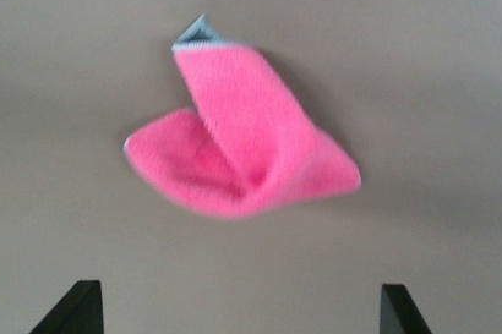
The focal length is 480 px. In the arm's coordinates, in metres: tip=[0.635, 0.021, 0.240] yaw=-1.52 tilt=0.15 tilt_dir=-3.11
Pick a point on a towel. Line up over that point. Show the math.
Towel: at (243, 155)
Where the gripper would land: (260, 132)
Offset right in the picture ~ -0.013 m
Offset up in the picture ~ -0.019 m
Picture right, in the arm's axes = (cos(yaw), sin(yaw)) = (cos(-1.52), sin(-1.52)) = (0.051, -0.999)
Picture up, in the arm's axes = (-sin(yaw), cos(yaw)) = (0.999, 0.051)
Move = offset right * picture right + offset up * picture up = -0.013 * (0.051, -0.999) + (-0.019) * (0.999, 0.051) = (-0.020, 0.012) m
New position = tip + move = (0.635, 0.021) + (-0.020, 0.012) = (0.615, 0.033) m
Distance to move = sqrt((-0.020)**2 + 0.012**2) = 0.023 m
Lined up to begin with (within 0.02 m)? 0.023 >= 0.02, so no
